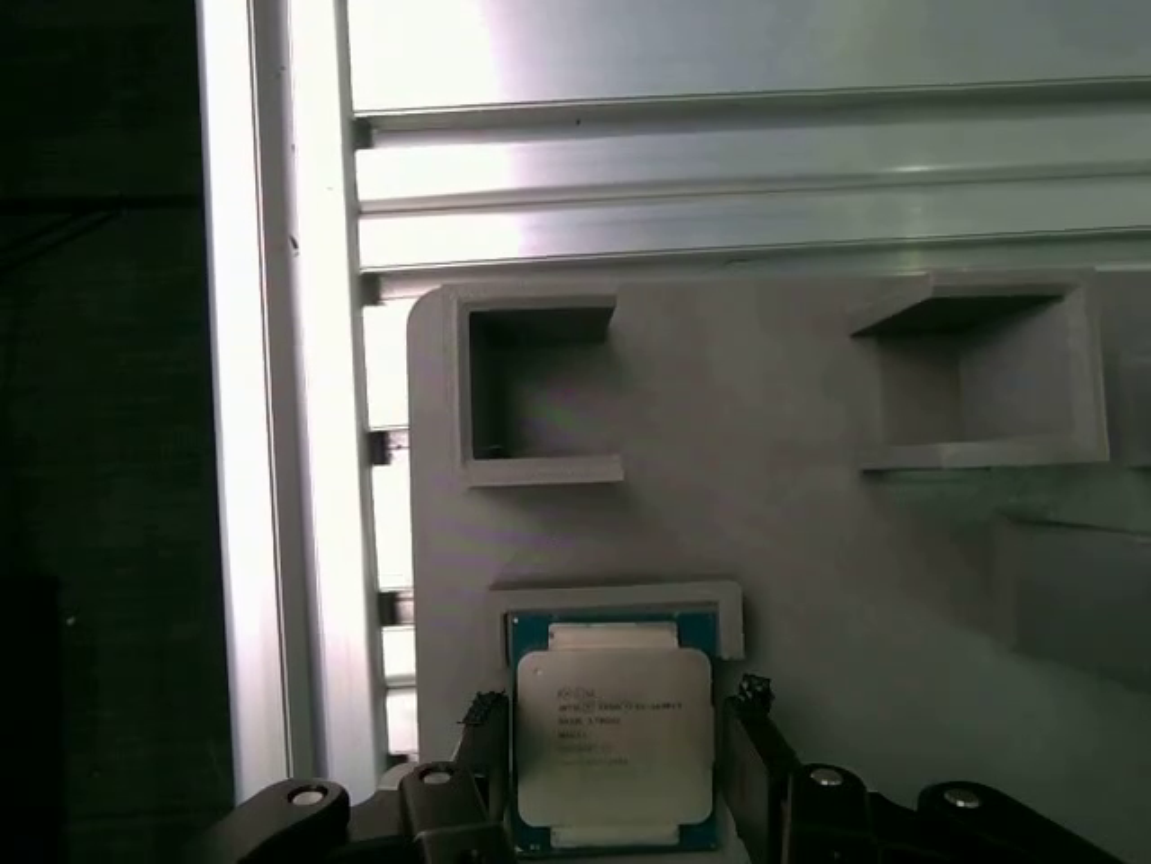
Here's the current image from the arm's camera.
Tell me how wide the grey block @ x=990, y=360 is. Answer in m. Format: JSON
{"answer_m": 0.047}
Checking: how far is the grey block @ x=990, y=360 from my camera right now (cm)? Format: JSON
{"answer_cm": 16.2}
